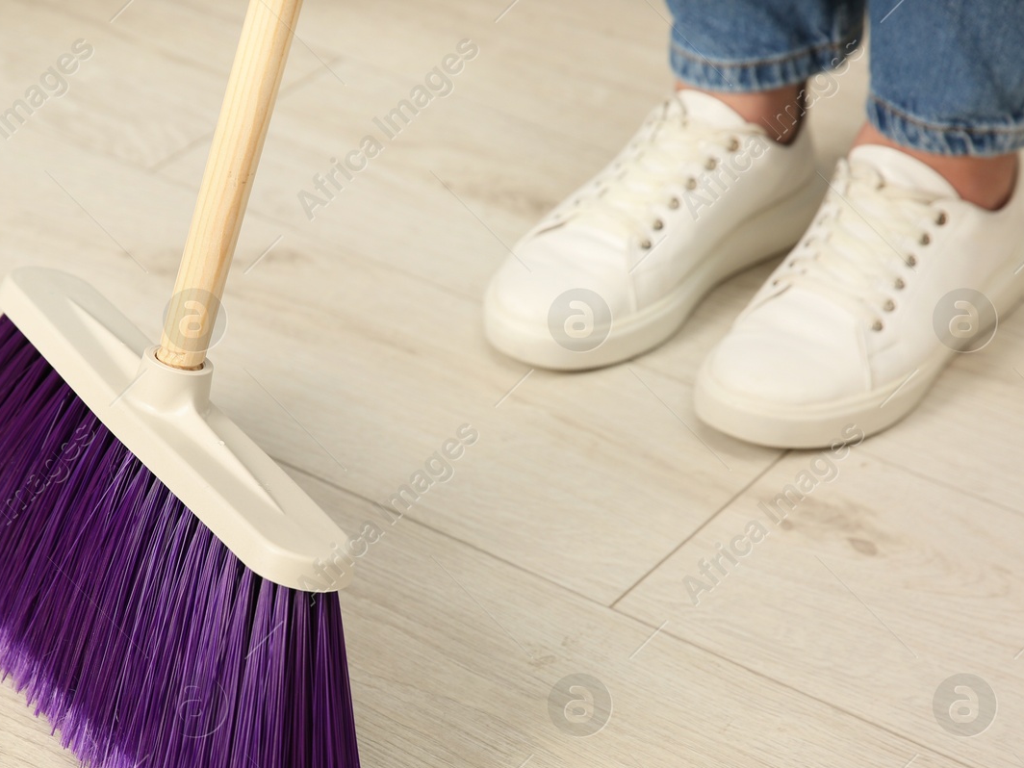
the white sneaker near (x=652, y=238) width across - 0.10 m
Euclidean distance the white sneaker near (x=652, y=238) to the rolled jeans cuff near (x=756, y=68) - 0.13 m
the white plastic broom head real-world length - 0.22 m
